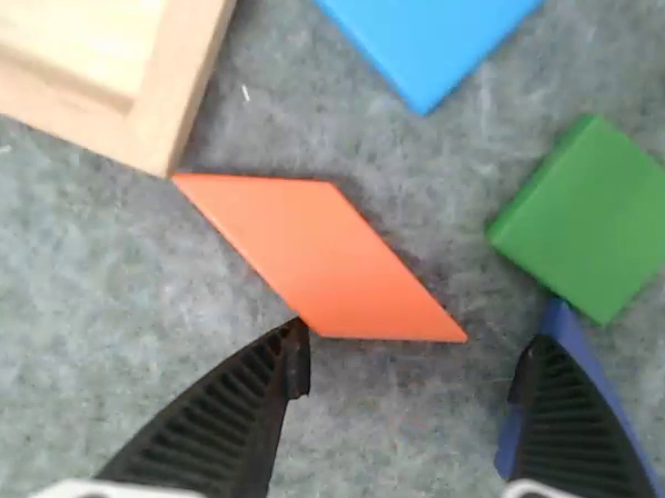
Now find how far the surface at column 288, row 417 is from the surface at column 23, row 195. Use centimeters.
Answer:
8.1
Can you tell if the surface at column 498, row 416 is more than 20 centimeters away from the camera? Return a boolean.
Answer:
False
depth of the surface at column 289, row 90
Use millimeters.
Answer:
112
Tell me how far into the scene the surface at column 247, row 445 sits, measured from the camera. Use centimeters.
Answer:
8.5
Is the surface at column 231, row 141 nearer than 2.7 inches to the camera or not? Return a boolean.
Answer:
False
